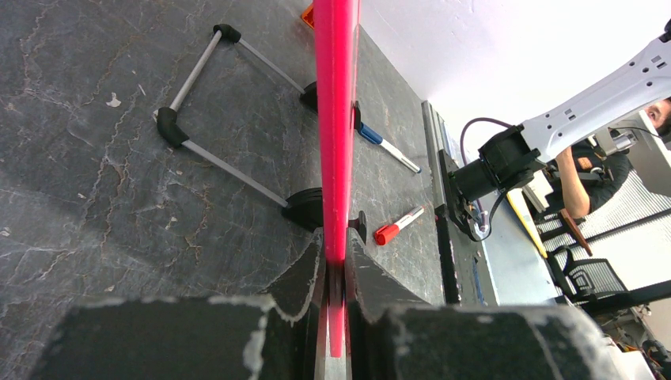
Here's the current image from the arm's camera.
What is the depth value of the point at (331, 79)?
0.062 meters
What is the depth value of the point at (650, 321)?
3.692 meters
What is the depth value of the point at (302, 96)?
0.354 meters
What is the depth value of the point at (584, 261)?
3.510 meters
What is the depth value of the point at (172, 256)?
0.175 meters
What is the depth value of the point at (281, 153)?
0.287 meters
